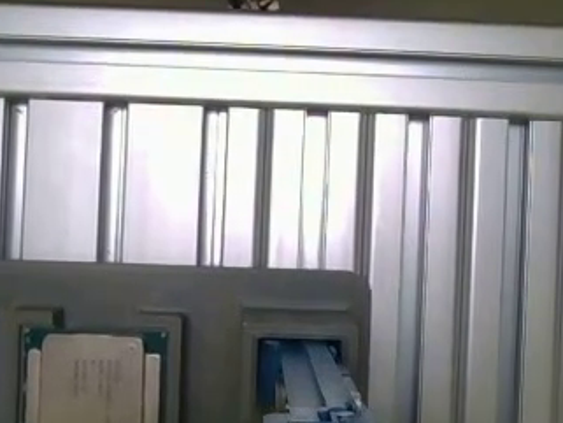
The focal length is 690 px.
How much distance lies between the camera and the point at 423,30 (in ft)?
0.903

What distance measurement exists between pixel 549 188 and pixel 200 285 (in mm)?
143

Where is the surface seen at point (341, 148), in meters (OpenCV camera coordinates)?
(0.024, -0.025, 0.274)

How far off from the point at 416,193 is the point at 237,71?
86 mm

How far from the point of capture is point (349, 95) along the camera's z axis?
0.899ft

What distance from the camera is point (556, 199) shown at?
0.276 meters

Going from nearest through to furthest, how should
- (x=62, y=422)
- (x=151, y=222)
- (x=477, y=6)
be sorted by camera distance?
(x=62, y=422)
(x=151, y=222)
(x=477, y=6)

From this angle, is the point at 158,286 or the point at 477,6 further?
the point at 477,6

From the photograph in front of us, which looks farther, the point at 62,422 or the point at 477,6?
the point at 477,6

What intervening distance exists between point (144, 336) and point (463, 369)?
0.125 m

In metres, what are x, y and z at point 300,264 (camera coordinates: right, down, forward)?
(0.008, 0.021, 0.273)

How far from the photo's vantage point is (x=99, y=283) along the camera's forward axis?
0.859ft

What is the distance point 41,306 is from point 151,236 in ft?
0.162

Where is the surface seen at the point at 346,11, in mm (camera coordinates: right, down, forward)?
(103, -318, 1099)

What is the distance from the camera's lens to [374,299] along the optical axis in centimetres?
27.3

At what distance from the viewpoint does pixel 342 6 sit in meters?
1.098

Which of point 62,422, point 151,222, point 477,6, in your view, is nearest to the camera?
point 62,422

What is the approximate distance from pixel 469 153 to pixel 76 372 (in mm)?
171

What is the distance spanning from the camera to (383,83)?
27.5 centimetres

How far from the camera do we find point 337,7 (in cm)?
109.8

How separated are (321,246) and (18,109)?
0.133 meters

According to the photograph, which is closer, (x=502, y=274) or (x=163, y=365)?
(x=163, y=365)

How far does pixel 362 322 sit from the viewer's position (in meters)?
0.267
